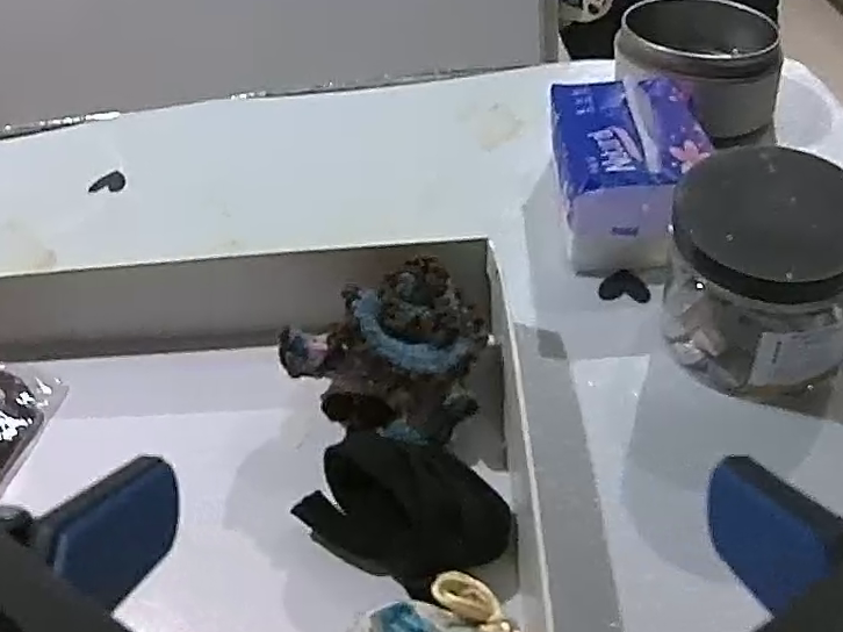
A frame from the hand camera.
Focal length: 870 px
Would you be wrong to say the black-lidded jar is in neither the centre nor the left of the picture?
No

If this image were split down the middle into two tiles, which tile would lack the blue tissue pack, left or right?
Left

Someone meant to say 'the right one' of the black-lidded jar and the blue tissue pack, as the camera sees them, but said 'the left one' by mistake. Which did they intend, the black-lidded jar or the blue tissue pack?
The black-lidded jar

